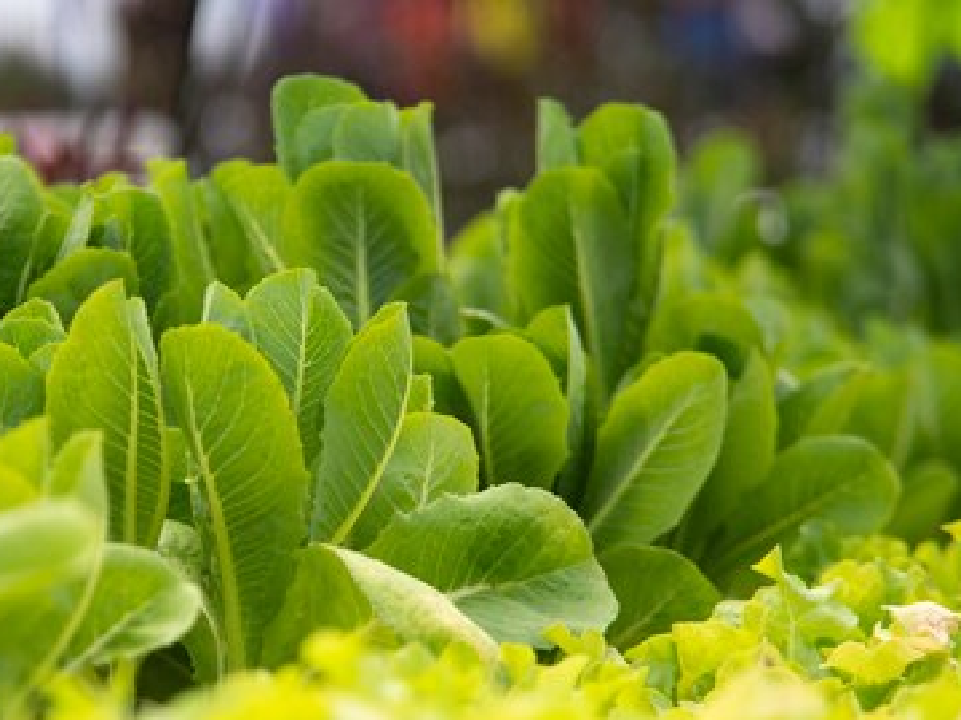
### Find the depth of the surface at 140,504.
1.45 metres

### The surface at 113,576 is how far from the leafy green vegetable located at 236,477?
0.17 metres

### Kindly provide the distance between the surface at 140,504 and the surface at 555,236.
0.40 metres

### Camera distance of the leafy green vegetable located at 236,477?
1.45 metres

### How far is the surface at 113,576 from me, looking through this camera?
1.29 metres

